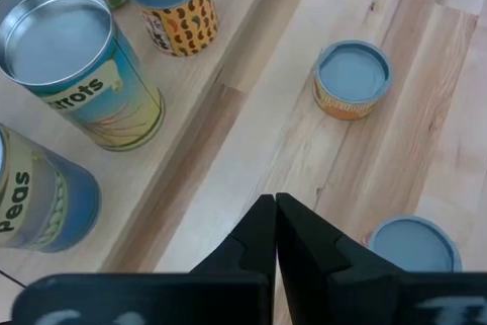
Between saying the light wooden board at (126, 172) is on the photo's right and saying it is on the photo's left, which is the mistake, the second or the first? The first
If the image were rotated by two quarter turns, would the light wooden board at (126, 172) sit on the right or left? Right
